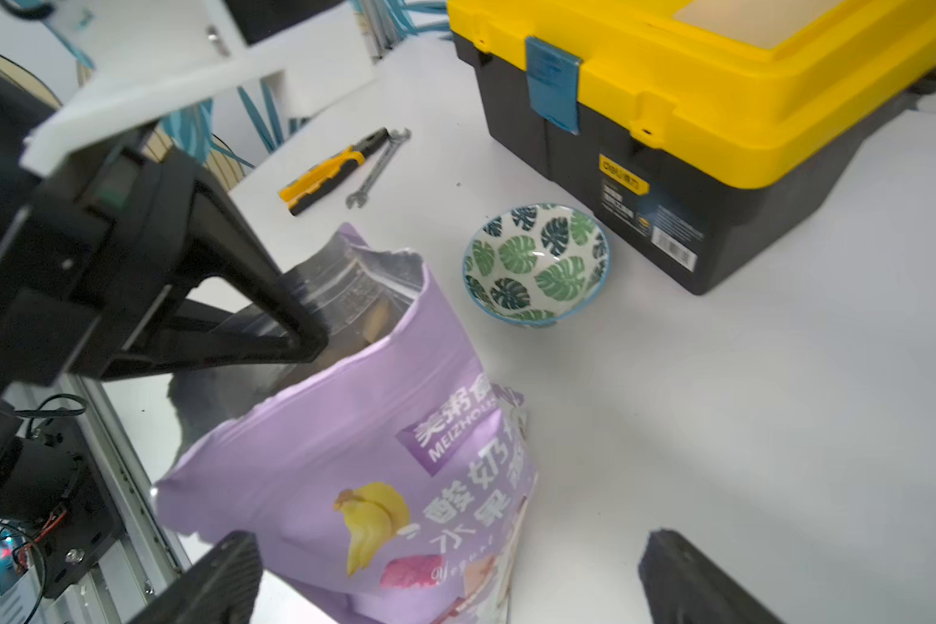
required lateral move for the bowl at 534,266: Right
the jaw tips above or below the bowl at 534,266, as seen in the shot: Below
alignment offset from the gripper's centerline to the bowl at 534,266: Right 7.9 centimetres, down 4.7 centimetres
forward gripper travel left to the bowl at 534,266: 31.6 centimetres
